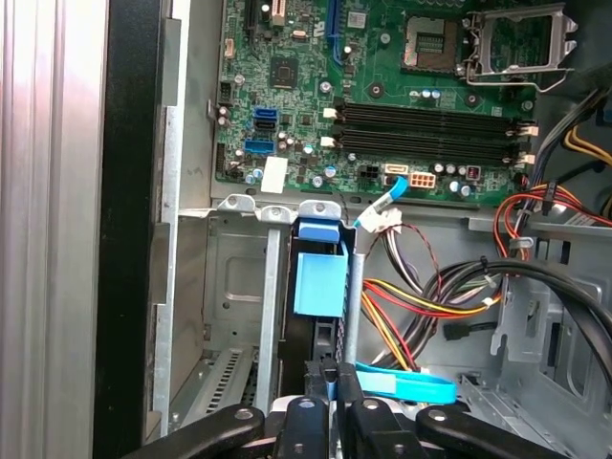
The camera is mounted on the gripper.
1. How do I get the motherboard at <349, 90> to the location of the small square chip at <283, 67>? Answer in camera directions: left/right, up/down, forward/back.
5.1 cm left, 1.7 cm up and 0.2 cm back
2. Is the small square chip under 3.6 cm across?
yep
